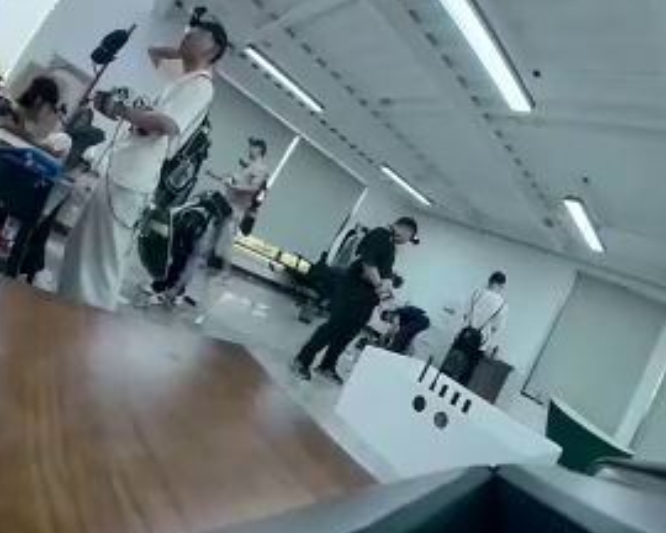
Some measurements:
Please report the distance between the lens and pixel (x=603, y=72).
Options: 384 centimeters | 182 centimeters
Answer: 182 centimeters
What's the range from the camera to pixel (x=536, y=196)?
Options: 591 centimeters | 380 centimeters
Answer: 380 centimeters
whats closer to the camera pixel (x=400, y=112) or pixel (x=603, y=166)
Options: pixel (x=603, y=166) | pixel (x=400, y=112)
Answer: pixel (x=603, y=166)
Give me the range from the camera to pixel (x=381, y=354).
Options: 268 centimeters | 138 centimeters
Answer: 268 centimeters
Quick sanity check: pixel (x=487, y=405) more than 300 centimeters out from the camera?
Options: No | Yes
Answer: No
Pixel (x=664, y=109) — depth?
Options: 95 centimeters | 168 centimeters
Answer: 168 centimeters
